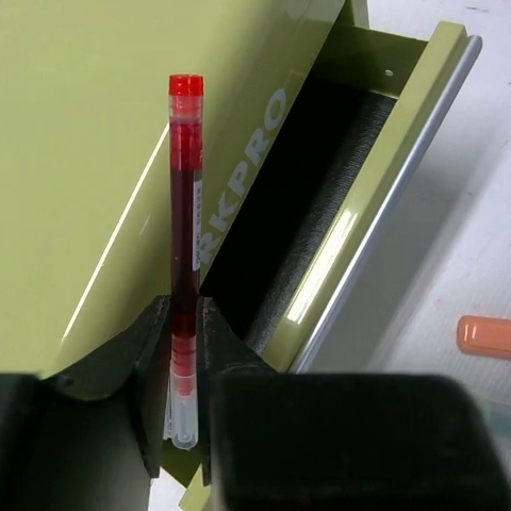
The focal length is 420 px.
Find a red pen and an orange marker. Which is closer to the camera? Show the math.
Red pen: pixel (184, 85), depth ≈ 10.5 cm
Orange marker: pixel (509, 340), depth ≈ 24.6 cm
Compare the depths: 10.5 < 24.6
Closer: red pen
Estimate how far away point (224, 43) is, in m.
0.15
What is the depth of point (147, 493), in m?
0.09
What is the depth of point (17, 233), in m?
0.17
